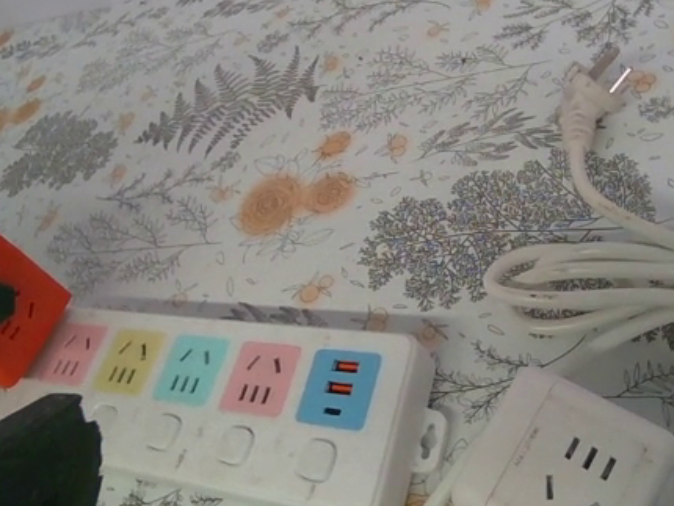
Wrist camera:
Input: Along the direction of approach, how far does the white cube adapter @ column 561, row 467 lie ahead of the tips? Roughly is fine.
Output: 9 centimeters
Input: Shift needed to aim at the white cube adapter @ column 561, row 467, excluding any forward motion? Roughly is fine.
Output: Right: 5 centimeters, down: 10 centimeters
